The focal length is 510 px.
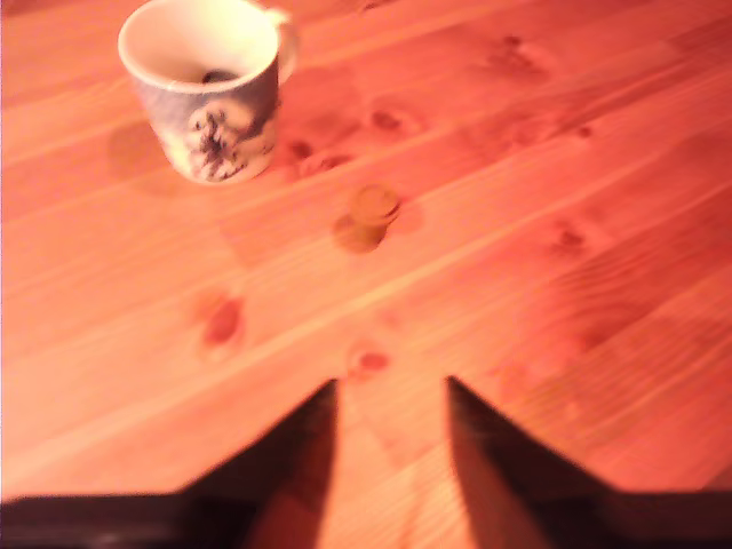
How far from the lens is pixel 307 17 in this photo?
1.386ft

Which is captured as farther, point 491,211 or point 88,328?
point 491,211

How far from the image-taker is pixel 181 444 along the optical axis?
9.96 inches

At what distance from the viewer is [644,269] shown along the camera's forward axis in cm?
33.2

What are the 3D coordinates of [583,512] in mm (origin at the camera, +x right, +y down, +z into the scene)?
(23, 25, 56)

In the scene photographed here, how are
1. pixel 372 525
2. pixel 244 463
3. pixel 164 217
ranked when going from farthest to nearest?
pixel 164 217, pixel 372 525, pixel 244 463

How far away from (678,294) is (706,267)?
1.30 inches

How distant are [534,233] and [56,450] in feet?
0.96

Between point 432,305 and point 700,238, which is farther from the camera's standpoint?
point 700,238

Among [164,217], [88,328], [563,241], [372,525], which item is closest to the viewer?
[372,525]

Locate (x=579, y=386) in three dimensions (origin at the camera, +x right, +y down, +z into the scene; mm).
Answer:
(116, 60, 288)

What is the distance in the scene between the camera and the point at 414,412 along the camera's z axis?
272mm

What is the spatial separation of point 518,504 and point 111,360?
0.815 feet

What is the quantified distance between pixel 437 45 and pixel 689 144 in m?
0.21

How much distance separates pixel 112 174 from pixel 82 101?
7.0 cm

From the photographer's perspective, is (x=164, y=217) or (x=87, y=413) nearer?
(x=87, y=413)

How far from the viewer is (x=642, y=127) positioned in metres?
0.40

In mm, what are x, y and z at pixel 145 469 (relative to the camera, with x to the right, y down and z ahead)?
(-106, 91, 246)

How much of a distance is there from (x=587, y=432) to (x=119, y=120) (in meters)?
0.35

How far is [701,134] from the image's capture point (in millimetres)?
399

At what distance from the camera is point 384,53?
41.1 cm

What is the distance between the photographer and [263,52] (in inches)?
11.84

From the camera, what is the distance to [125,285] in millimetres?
291
